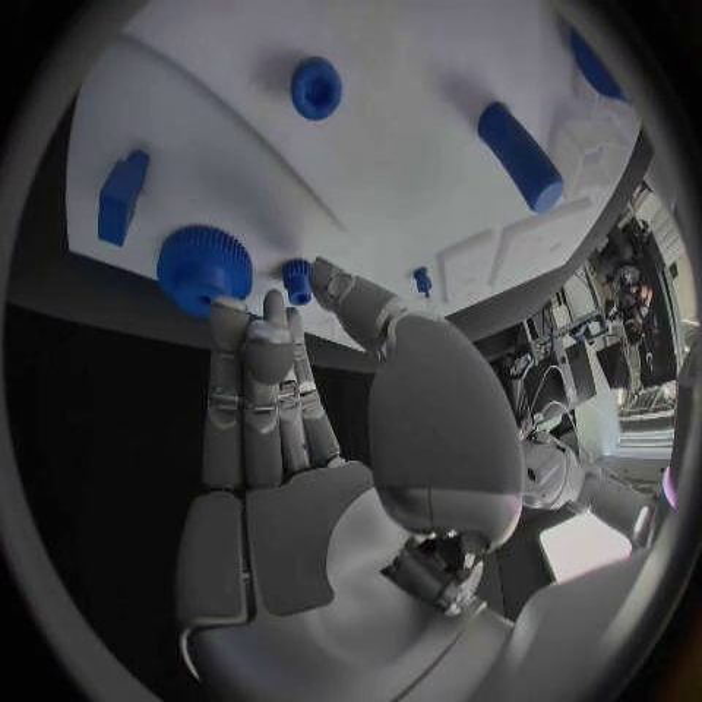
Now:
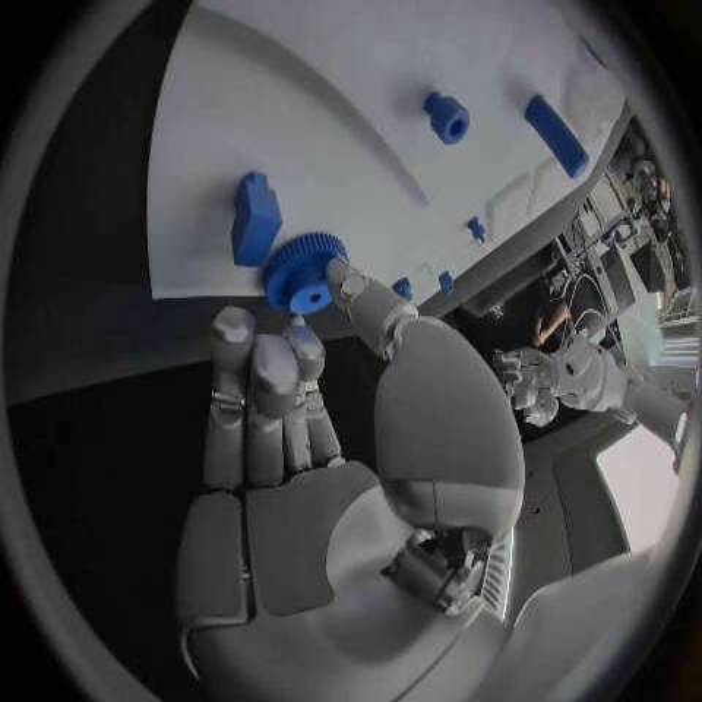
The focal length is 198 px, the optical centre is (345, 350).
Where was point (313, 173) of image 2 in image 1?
[198, 158]
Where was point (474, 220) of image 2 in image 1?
[422, 270]
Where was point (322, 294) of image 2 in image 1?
[210, 299]
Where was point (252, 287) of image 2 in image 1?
[150, 268]
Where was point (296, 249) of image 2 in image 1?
[182, 240]
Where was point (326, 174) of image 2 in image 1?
[212, 162]
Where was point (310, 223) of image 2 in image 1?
[203, 215]
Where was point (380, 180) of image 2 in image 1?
[282, 182]
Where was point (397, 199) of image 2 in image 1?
[308, 212]
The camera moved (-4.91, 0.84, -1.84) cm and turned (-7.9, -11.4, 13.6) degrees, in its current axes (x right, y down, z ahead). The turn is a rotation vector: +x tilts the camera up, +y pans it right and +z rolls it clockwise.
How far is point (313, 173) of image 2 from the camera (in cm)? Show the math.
Same point in image 1: (198, 158)
Lens distortion: too large to triangulate
Estimated depth ≈ 7.5 cm
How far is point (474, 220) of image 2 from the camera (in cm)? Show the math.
Same point in image 1: (422, 270)
Lens distortion: too large to triangulate
Estimated depth ≈ 15.7 cm
